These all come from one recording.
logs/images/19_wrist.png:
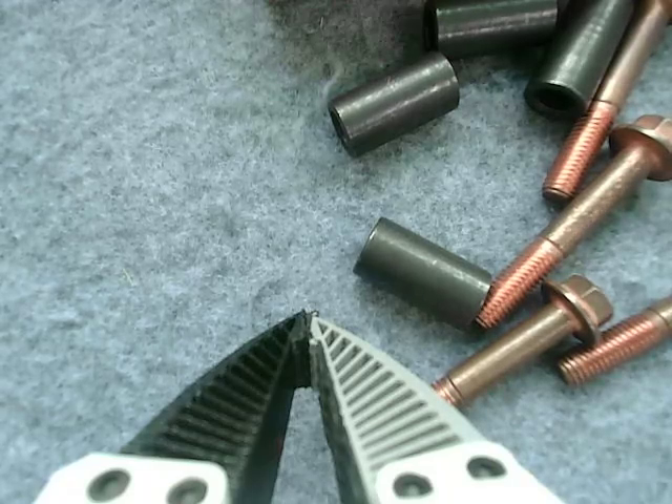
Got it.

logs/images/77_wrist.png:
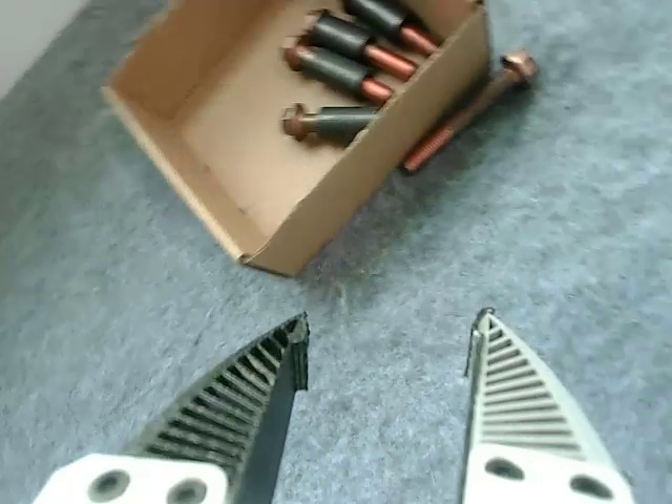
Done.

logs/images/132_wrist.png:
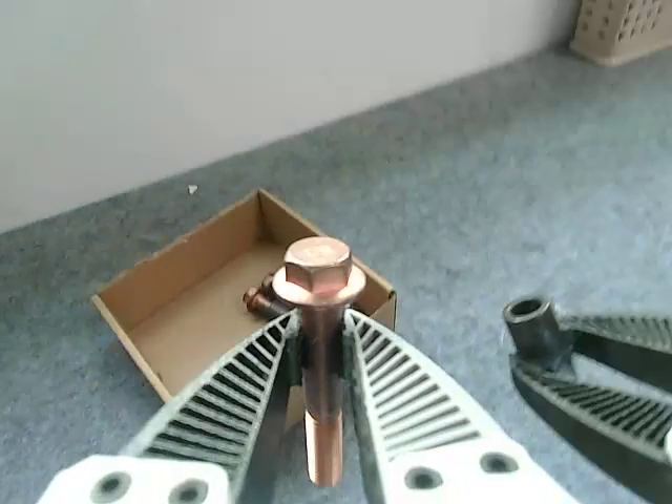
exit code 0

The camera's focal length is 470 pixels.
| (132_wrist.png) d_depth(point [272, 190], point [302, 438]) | 16.0 centimetres |
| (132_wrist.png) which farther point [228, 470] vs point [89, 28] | point [89, 28] |
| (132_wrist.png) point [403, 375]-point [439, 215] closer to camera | point [403, 375] |
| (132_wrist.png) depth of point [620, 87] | 55.4 centimetres |
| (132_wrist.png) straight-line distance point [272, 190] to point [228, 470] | 40.0 centimetres |
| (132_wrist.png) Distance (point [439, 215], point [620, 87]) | 31.2 centimetres |
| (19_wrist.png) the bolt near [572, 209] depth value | 13.0 centimetres |
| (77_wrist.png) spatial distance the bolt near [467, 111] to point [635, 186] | 8.0 centimetres |
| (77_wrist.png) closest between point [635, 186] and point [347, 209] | point [635, 186] |
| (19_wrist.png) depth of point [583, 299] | 12.1 centimetres |
